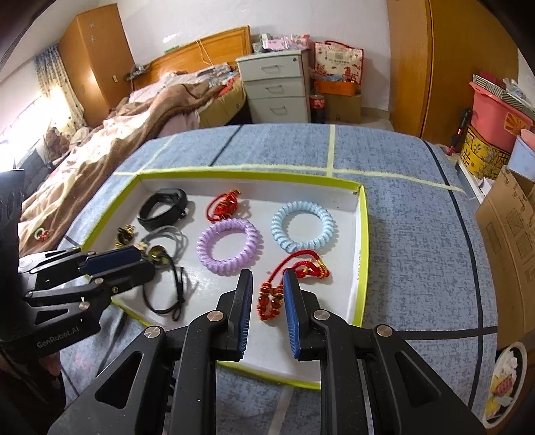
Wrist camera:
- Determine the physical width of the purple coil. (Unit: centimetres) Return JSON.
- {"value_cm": 5.3}
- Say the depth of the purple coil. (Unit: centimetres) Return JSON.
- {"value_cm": 15.5}
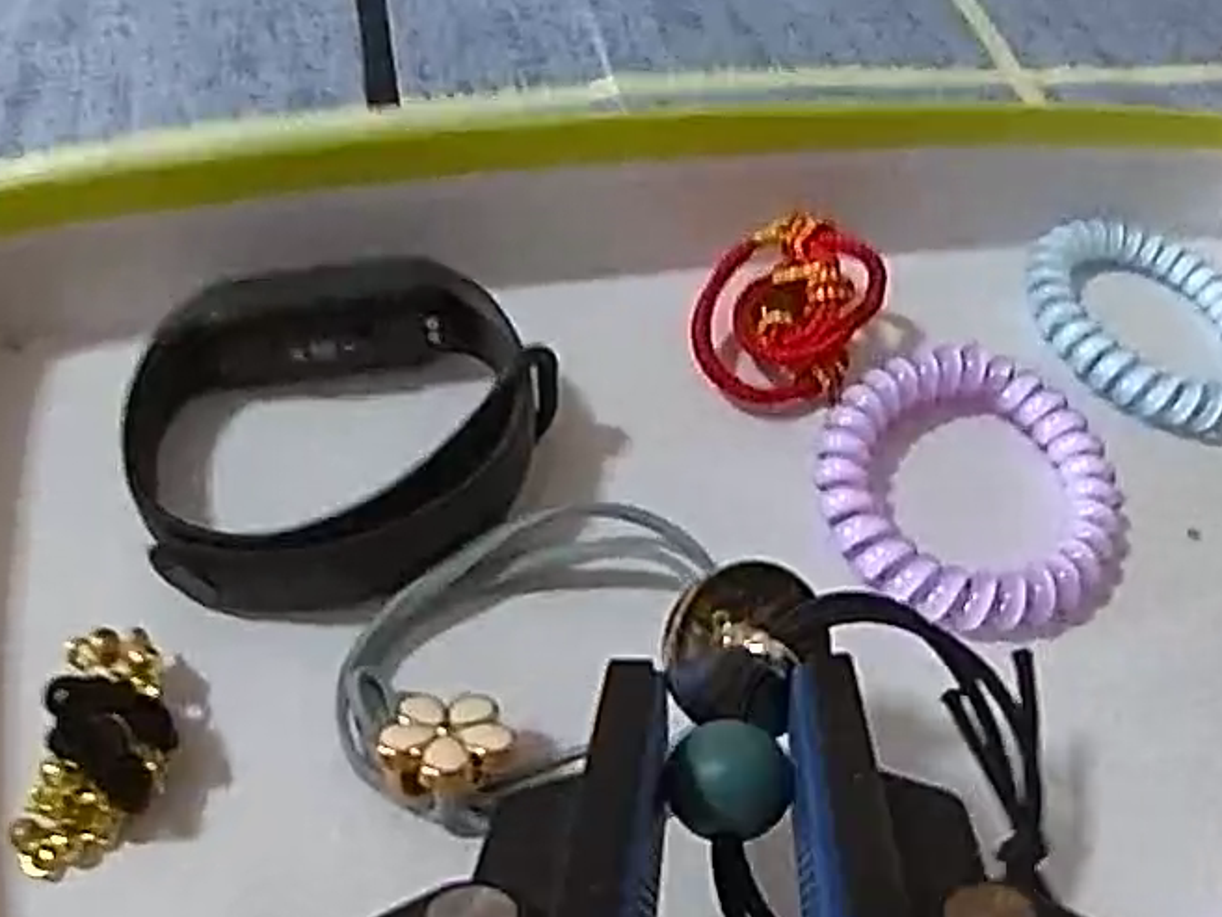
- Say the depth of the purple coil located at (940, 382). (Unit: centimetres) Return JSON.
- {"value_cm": 19.1}
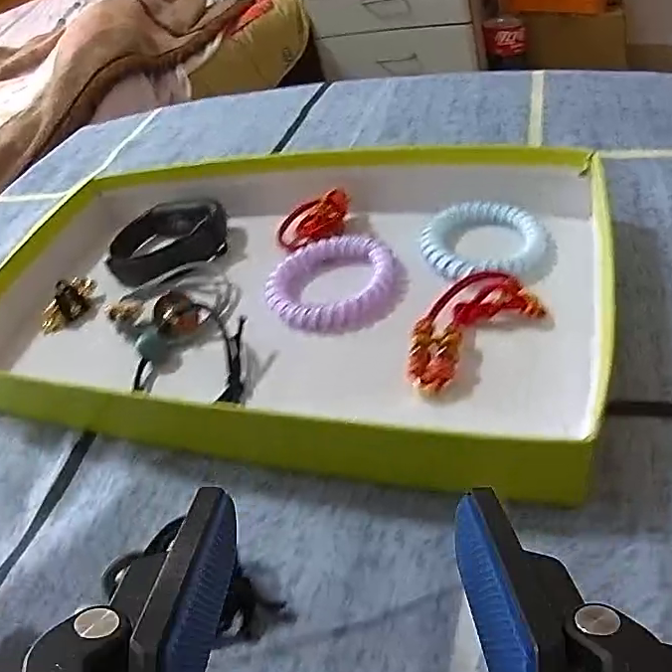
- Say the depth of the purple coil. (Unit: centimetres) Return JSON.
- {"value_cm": 23.1}
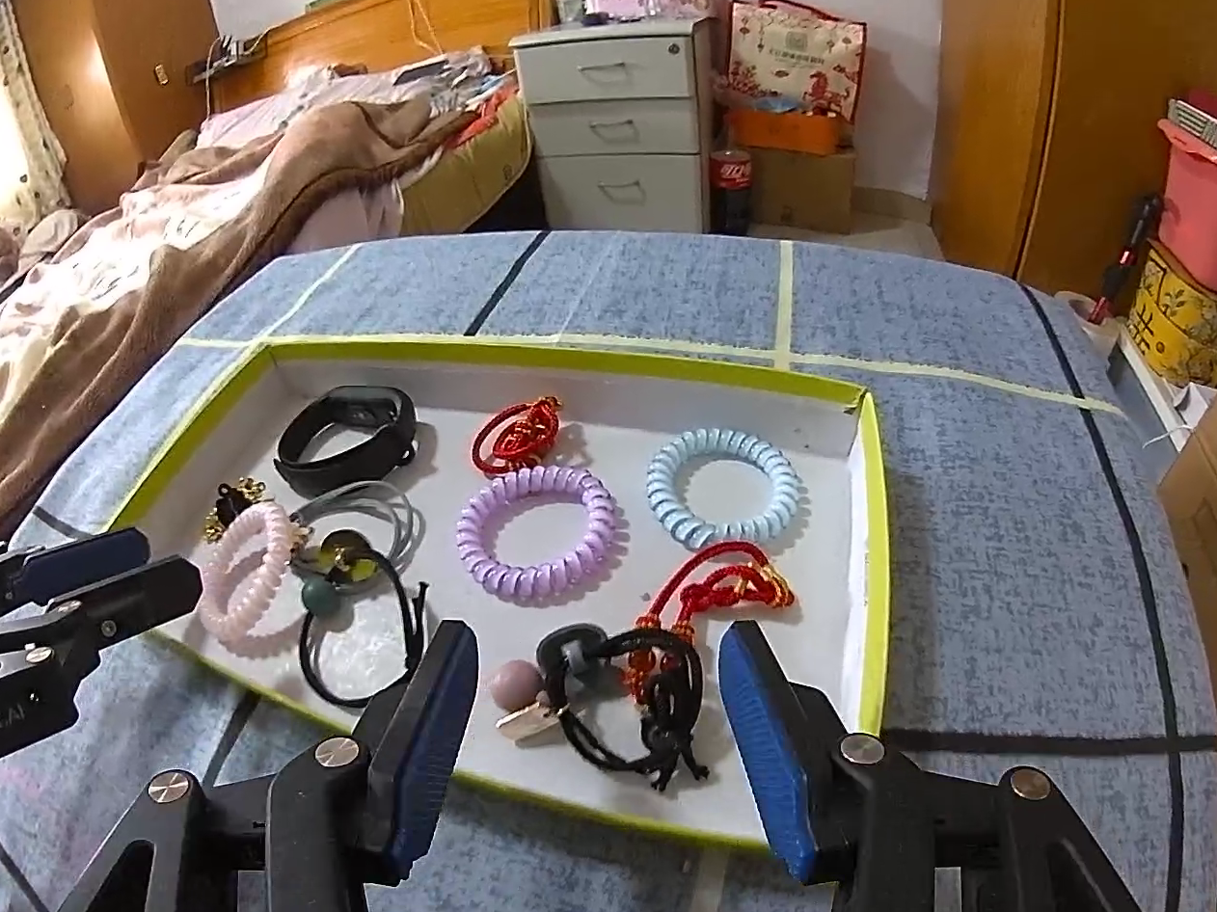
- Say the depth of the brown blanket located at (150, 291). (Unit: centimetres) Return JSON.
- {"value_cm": 55.4}
